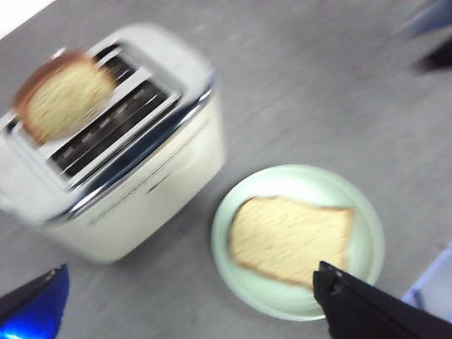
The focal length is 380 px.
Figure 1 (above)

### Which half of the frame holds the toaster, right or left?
left

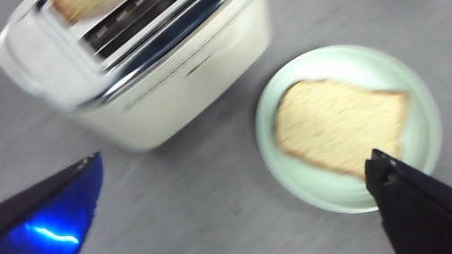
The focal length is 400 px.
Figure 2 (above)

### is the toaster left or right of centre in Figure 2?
left

